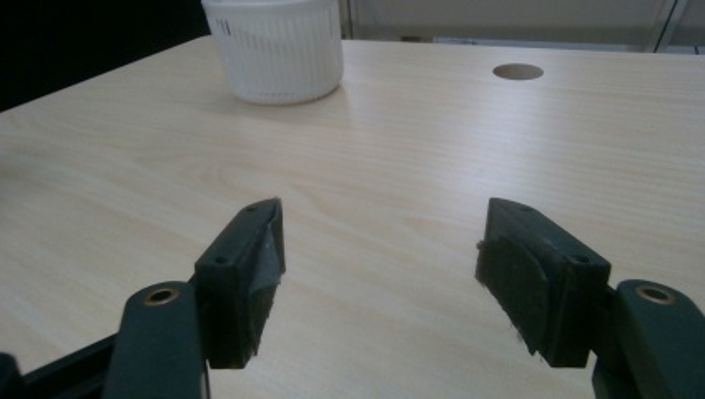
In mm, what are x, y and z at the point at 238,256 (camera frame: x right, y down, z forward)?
(-22, 11, 71)

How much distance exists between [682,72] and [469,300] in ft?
1.119

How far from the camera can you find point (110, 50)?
126.3cm

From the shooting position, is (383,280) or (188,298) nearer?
(188,298)

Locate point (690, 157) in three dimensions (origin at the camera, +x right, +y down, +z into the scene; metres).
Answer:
(0.222, -0.028, 0.236)

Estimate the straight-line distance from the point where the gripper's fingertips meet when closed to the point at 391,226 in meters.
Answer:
0.105

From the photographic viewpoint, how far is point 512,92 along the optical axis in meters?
0.338

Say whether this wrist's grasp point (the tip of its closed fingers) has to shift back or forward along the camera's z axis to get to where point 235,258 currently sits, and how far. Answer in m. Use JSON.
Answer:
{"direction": "back", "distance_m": 0.042}

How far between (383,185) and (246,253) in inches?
7.14

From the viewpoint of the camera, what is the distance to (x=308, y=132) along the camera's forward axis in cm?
32.0

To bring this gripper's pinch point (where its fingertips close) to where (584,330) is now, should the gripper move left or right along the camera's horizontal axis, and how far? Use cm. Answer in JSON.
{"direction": "right", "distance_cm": 3.6}

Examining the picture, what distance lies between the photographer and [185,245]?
223 millimetres

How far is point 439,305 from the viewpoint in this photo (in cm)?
17.2

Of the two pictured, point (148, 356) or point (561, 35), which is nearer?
point (148, 356)

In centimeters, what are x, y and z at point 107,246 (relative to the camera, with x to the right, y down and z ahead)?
(-15.6, 3.0, 23.0)

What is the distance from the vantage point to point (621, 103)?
30.0cm

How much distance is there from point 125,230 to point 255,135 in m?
0.132

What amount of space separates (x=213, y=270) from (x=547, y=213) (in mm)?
199

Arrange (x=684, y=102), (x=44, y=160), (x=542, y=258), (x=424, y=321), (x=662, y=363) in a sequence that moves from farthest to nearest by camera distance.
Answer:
1. (x=44, y=160)
2. (x=684, y=102)
3. (x=424, y=321)
4. (x=542, y=258)
5. (x=662, y=363)

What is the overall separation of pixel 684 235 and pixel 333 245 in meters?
0.185

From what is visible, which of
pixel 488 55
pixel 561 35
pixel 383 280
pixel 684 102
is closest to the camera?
pixel 383 280

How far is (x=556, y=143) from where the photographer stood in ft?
0.867

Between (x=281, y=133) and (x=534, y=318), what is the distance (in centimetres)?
27.8

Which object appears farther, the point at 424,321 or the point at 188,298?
the point at 424,321

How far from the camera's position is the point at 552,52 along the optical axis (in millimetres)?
407

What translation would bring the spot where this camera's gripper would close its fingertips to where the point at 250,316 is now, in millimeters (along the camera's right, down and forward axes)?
(-29, 17, -40)

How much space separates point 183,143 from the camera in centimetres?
32.9
